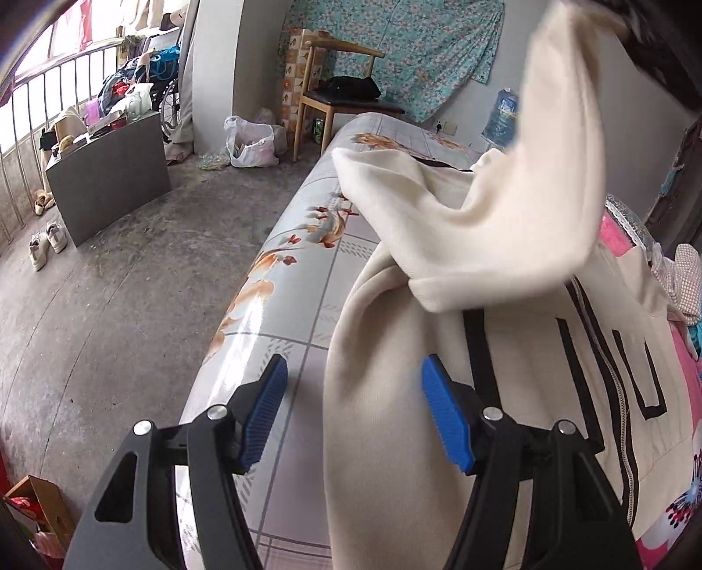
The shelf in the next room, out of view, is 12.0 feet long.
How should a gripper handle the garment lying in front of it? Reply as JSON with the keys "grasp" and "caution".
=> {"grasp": "pinch a loose edge or fold of the fabric gently", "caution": "avoid catching the zipper or pulling the covering underneath"}
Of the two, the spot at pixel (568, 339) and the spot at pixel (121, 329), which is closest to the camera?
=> The spot at pixel (568, 339).
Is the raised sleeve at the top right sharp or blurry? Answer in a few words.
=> Somewhat blurry.
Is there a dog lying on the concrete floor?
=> No, there is no dog on the floor.
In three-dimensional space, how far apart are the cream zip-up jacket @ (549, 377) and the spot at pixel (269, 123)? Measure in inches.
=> 67.6 inches.
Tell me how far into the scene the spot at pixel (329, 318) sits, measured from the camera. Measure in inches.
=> 5.9 inches.
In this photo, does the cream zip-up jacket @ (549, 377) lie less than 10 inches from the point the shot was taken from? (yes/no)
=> Yes.
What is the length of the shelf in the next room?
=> The shelf in the next room is 12.0 feet long.
